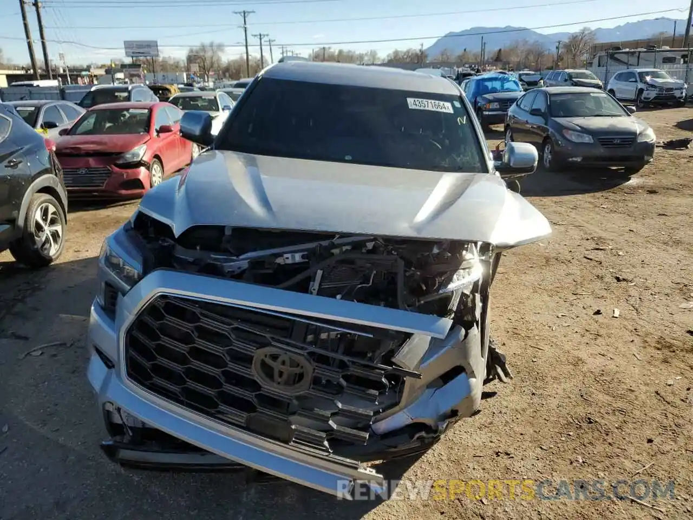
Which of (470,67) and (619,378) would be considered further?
(470,67)

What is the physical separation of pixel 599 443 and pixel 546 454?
35cm

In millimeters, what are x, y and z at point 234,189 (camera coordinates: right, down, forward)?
(-541, -338, 2594)

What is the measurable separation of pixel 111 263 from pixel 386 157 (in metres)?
1.88

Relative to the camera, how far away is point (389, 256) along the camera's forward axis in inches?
89.5

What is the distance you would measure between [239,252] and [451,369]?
3.42ft

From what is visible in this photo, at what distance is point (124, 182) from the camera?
7.98 m

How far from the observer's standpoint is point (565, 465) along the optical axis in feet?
9.22

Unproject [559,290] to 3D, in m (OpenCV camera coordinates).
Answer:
(2.02, 0.29, 5.10)

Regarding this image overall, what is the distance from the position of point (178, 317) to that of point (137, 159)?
6645 mm

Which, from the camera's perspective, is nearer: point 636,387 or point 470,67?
point 636,387

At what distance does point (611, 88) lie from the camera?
27672 millimetres

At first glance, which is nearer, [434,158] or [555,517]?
[555,517]

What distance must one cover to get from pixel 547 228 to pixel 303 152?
5.32 ft

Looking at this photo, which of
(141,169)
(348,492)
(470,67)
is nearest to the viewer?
(348,492)

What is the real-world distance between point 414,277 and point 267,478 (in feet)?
3.36

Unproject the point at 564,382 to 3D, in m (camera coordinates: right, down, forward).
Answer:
(1.45, 0.81, 3.57)

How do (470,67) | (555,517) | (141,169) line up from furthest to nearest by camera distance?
(470,67) > (141,169) > (555,517)

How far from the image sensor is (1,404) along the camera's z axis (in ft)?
10.5

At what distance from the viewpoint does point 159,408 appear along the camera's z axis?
213cm

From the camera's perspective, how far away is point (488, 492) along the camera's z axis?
2635 millimetres

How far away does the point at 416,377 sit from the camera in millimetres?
2070

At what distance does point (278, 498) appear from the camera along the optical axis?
101 inches
